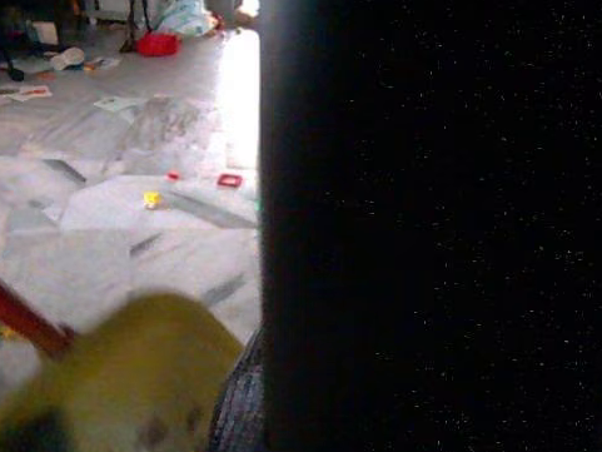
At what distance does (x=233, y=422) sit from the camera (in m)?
0.07

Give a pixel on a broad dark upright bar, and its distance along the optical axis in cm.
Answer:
(327, 251), 5.5 cm

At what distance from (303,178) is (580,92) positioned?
0.03m

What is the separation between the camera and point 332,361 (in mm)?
58

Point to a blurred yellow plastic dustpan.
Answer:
[114, 421]

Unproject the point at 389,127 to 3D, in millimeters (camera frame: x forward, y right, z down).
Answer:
(53, 9, -10)

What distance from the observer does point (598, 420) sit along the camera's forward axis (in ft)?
0.19

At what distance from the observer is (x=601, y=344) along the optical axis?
5.7 centimetres

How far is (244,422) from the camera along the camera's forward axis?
0.225 feet

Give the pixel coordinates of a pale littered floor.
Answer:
(102,218)

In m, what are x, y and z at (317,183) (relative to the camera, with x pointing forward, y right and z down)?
(0.053, 0.002, -0.004)

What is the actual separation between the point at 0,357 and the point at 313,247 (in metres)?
1.12

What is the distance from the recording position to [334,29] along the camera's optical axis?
5.0cm

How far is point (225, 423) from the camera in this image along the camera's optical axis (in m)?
0.07

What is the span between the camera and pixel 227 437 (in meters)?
0.07

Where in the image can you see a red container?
(159, 45)

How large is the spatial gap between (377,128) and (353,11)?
0.45 inches
